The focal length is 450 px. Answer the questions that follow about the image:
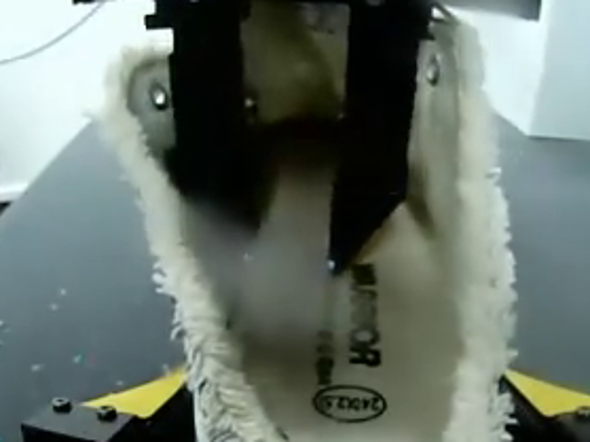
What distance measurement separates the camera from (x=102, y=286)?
176 mm

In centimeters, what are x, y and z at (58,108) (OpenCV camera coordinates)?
(-92.1, -42.3, 151.2)

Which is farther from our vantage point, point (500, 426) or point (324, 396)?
point (324, 396)

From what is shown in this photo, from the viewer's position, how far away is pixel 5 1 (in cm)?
127.6

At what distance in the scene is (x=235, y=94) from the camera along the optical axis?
0.123 meters

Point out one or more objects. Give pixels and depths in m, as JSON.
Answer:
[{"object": "fleecy collar", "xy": [466, 250], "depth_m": 0.095}]

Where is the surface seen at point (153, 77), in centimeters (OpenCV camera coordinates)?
(-4.6, -4.5, 13.2)

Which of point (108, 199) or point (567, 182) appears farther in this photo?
point (567, 182)

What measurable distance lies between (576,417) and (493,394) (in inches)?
0.71

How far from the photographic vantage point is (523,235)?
207 millimetres

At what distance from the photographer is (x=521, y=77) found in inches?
13.47

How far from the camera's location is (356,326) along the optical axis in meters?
0.124

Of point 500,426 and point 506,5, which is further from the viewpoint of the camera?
point 506,5

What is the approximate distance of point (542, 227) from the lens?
0.214 metres

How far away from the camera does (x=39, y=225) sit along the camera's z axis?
0.719 feet

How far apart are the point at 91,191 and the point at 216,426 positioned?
212 millimetres

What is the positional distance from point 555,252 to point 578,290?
31mm

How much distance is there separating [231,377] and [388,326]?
0.054m
